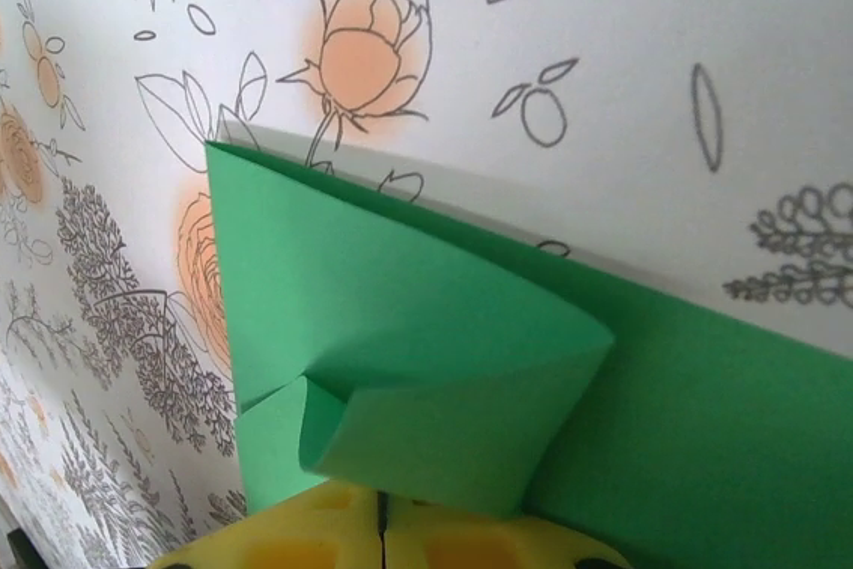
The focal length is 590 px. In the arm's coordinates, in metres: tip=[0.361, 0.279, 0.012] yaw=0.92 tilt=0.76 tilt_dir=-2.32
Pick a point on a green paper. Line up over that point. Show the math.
Green paper: at (700, 458)
Going straight down, the gripper lands at: (390, 489)
Gap right in the picture: about 0.042 m
Gap up in the picture: about 0.028 m
Picture right, in the arm's axes = (cos(yaw), sin(yaw)) = (cos(0.92), sin(0.92)) = (0.606, 0.796)
Picture up, in the arm's axes = (-sin(yaw), cos(yaw)) = (-0.796, 0.606)
Move = gap right * picture right + gap up * picture up = 0.042 * (0.606, 0.796) + 0.028 * (-0.796, 0.606) = (0.003, 0.050) m
Target = tip + move = (0.361, 0.279) + (0.003, 0.050) = (0.364, 0.329) m
Length of the move = sqrt(0.003^2 + 0.050^2) = 0.050 m
Already lined up (within 0.02 m)? 0.050 >= 0.02, so no
